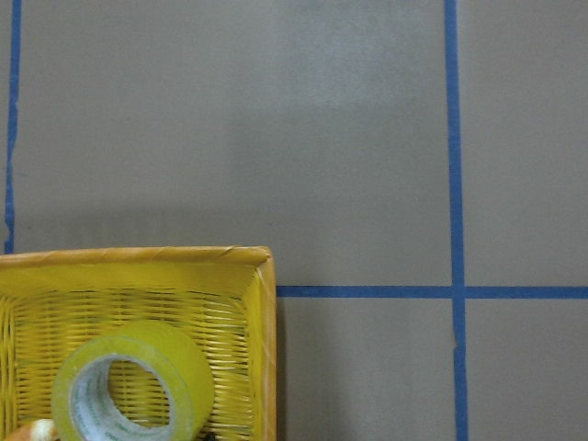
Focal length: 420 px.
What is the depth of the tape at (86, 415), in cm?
31.9
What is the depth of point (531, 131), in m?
0.35
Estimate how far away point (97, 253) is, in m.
0.31
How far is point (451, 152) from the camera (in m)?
0.36
